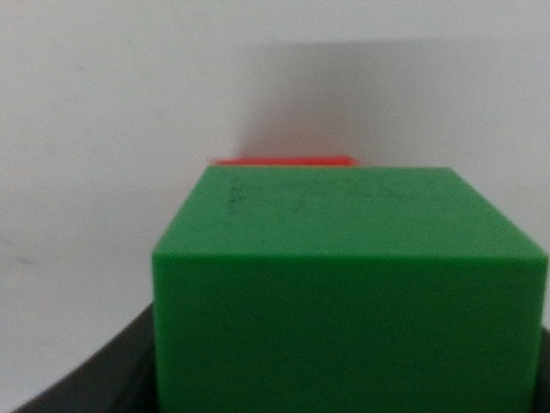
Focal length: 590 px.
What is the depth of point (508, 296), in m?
0.085
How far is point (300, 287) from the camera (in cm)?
7.9
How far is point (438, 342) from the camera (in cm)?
8.3
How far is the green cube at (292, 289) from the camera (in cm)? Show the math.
Real size ≈ 5.5 cm
Edges: (153, 289), (545, 289)
Apparent size = 545 − 153 = 392 px
Distance from the camera = focal length × real size ÷ apparent size = 590 × 5.5 ÷ 392 = 8.3 cm
